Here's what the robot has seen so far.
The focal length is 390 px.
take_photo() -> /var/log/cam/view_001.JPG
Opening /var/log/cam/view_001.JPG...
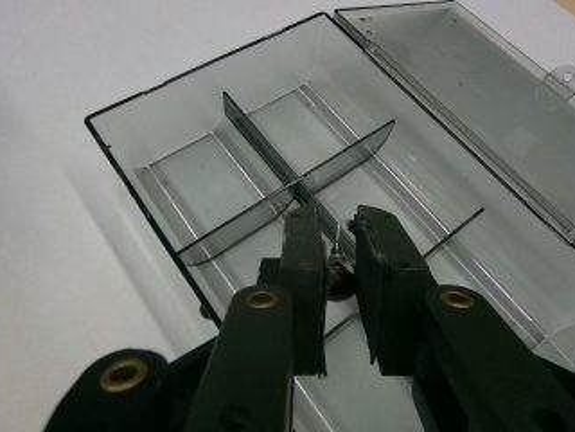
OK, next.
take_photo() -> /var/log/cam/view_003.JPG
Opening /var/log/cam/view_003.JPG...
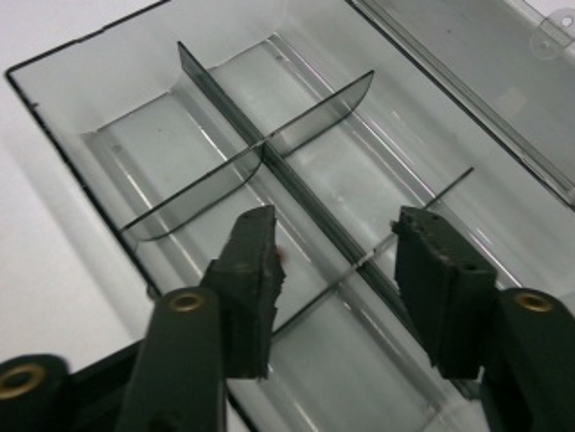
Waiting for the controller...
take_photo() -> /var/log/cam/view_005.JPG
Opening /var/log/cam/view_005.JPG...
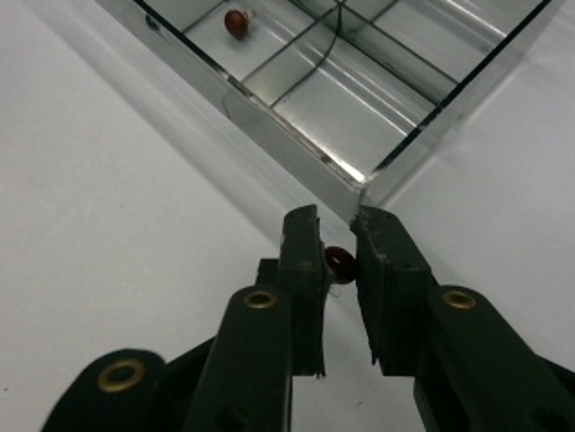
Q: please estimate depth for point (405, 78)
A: 16cm
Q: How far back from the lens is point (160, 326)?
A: 14cm
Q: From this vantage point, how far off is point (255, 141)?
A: 15cm
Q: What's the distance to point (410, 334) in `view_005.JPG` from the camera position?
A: 8cm
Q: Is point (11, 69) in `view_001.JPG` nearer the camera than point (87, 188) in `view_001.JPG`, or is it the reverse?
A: Point (87, 188) in `view_001.JPG`
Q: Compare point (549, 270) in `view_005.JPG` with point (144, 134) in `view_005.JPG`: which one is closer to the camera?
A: Point (549, 270) in `view_005.JPG`
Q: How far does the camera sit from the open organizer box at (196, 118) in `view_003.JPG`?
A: 18cm
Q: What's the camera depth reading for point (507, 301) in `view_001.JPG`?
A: 18cm
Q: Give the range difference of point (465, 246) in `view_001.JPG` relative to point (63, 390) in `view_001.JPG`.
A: 3cm
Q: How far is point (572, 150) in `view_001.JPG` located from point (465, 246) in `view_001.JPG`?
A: 10cm
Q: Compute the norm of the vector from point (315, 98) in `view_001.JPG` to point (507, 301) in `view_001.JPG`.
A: 14cm
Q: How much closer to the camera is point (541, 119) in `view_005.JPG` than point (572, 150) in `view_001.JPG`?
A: 6cm
